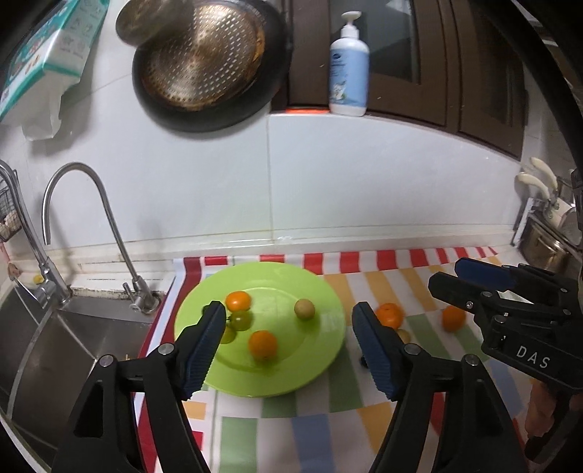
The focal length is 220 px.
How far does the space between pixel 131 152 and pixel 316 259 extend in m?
0.356

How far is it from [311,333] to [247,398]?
0.110 metres

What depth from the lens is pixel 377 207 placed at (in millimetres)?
361

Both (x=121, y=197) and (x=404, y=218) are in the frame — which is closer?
(x=121, y=197)

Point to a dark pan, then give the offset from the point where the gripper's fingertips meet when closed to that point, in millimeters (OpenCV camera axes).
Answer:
[207,64], offset (-95, -249, 54)

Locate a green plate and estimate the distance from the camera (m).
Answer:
(291, 378), 0.202 m

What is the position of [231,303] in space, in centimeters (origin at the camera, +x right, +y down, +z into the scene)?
(-7.4, 7.3, 27.7)

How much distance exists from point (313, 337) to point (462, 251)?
0.399m

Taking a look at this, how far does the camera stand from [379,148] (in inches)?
11.96

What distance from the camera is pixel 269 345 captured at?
0.736ft

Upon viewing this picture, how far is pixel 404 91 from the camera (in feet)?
0.996

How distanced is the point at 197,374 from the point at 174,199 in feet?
1.041

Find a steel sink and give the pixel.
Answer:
(54, 349)

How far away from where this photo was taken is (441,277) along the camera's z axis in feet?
0.397

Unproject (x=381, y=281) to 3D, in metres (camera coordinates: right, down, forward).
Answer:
(0.154, 0.058, 0.347)

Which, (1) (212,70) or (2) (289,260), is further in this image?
(2) (289,260)

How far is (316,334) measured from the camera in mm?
256

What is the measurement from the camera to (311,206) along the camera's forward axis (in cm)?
35.2

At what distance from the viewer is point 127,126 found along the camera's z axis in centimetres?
24.1

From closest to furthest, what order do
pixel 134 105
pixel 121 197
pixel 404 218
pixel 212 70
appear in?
pixel 212 70, pixel 134 105, pixel 121 197, pixel 404 218

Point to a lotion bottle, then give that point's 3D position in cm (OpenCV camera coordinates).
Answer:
(348,70), at (8.6, -25.5, 23.9)
